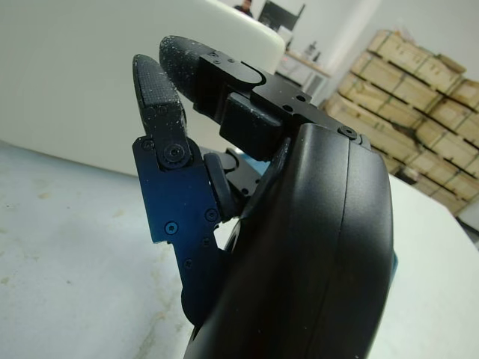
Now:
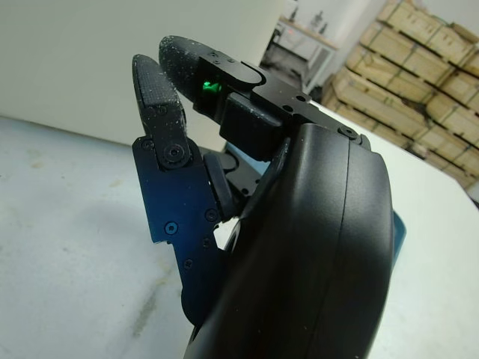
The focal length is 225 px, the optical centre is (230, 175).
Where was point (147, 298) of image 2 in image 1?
[147, 333]
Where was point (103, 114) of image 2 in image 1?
[110, 147]
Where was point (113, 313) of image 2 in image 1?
[113, 348]
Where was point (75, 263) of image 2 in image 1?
[78, 296]
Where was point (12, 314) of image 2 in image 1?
[17, 348]
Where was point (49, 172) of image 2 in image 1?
[55, 202]
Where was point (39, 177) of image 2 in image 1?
[45, 208]
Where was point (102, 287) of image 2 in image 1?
[103, 321]
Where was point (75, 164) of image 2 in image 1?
[80, 194]
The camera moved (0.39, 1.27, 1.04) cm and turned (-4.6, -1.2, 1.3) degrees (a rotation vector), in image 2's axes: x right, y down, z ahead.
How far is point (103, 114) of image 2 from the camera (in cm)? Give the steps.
Match in image 1: (110, 147)
Lens distortion: small
Without the rotation = (110, 147) rotated by (4.6, 1.2, -1.3) degrees = (114, 132)
Shift in y = 132 - 114 = 18 px
Pixels from centre = 132 - 175 = -43 px
Depth = (focal length * move down - pixels from centre * move ahead) / shift = (225 * 1.27 - (-43) * 1.04) / 18 = (285.75 - (-44.72)) / 18 = 330.47 / 18 = 18.4 cm
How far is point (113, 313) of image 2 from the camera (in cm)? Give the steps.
Match in image 1: (113, 348)
Lens distortion: small
Without the rotation = (113, 348) rotated by (4.6, 1.2, -1.3) degrees = (129, 322)
Shift in x = 129 - 113 = 16 px
Pixels from centre = 129 - 230 = -101 px
Depth = (focal length * move right - pixels from centre * move ahead) / shift = (225 * 0.39 - (-101) * 1.04) / 16 = (87.75 - (-105.04)) / 16 = 192.79 / 16 = 12.0 cm
